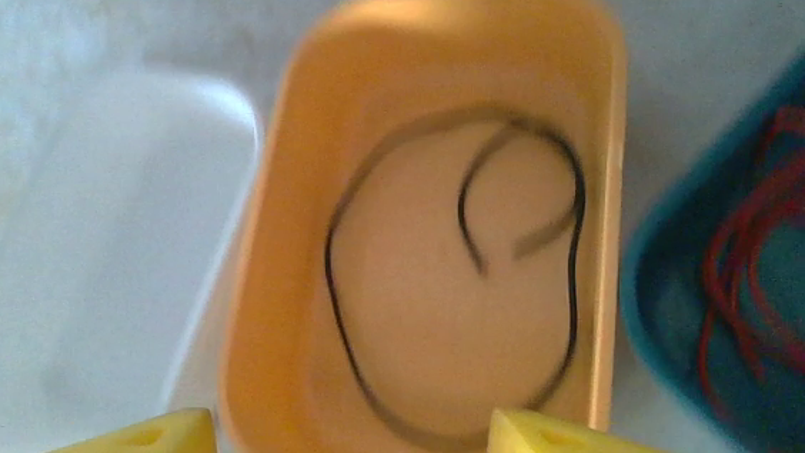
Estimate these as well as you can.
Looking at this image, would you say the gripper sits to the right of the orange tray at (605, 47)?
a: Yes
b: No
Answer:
b
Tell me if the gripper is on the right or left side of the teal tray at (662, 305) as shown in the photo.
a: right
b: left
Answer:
b
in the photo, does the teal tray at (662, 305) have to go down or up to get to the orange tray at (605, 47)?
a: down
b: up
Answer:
b
